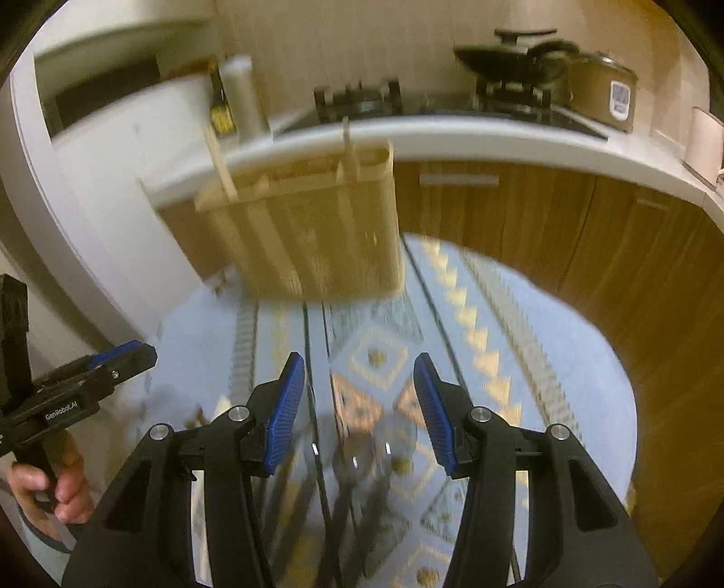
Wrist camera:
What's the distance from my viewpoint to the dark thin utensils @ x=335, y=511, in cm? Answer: 16.7 cm
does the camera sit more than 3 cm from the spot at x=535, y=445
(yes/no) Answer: yes
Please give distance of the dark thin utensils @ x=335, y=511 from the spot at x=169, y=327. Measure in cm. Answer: 32.7 cm
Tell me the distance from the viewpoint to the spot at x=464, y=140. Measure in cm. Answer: 37.1 cm
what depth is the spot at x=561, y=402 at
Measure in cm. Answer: 18.5 cm
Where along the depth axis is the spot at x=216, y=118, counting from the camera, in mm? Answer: 652 mm
